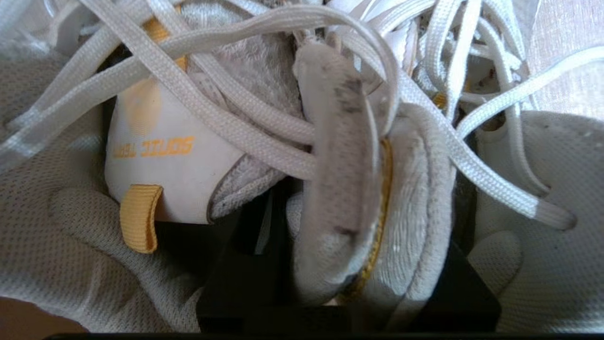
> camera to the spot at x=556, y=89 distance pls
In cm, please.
17cm.
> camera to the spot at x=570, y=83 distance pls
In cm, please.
17cm.
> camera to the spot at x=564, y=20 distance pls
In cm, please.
16cm.
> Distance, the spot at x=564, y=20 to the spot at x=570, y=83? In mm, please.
35mm.
